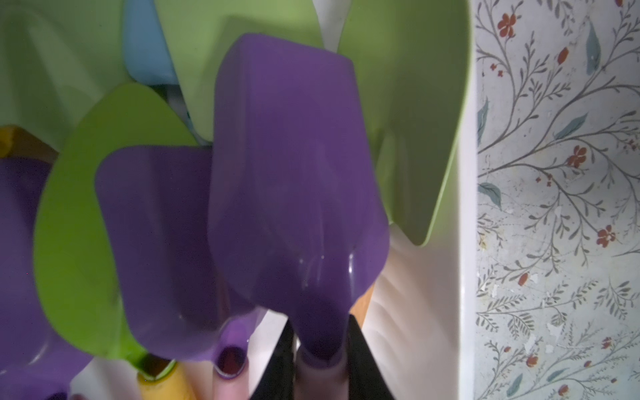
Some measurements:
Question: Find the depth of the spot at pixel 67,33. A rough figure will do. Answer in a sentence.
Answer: Seen from the camera, the spot at pixel 67,33 lies at a depth of 85 millimeters.

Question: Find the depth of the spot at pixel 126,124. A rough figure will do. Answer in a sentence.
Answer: Seen from the camera, the spot at pixel 126,124 lies at a depth of 83 millimeters.

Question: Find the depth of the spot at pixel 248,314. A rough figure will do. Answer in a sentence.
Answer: Seen from the camera, the spot at pixel 248,314 lies at a depth of 103 millimeters.

